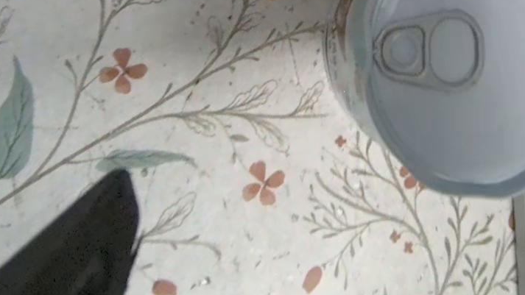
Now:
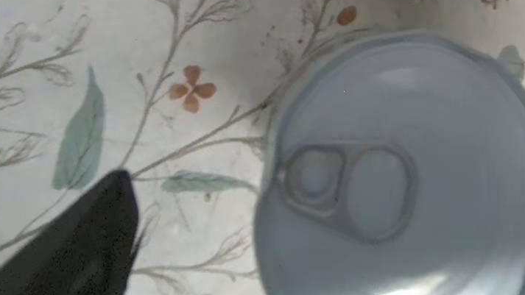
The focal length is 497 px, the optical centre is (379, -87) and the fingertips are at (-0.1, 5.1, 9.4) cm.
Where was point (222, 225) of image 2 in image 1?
[161, 197]
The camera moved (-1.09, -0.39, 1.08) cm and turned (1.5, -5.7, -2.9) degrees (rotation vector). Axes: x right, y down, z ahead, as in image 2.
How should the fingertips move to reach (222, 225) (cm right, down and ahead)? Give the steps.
Same point in image 1: (161, 197)
Lens distortion: small
Corrected for the turn = (161, 197) rotated by (-1.5, 5.7, 2.9) degrees = (201, 193)
Disparity in y = 193 − 225 = -32 px
Pixels from centre = 193 − (-87) = 280 px
Depth = (focal length × move down − pixels from centre × move ahead) / disparity = (497 × (-0.39) − 280 × 1.08) / (-32) = (-193.83 − 302.4) / (-32) = -496.23 / (-32) = 15.5 cm
Right of the camera ≈ -4.9 cm
Down from the camera ≈ 9.1 cm
Offset = (right, down, depth) − fingertips = (-4.9, 9.1, 15.5) − (-0.1, 5.1, 9.4) = (-4.8, 4.0, 6.1) cm
If I closed now, would that point be between the fingertips? no
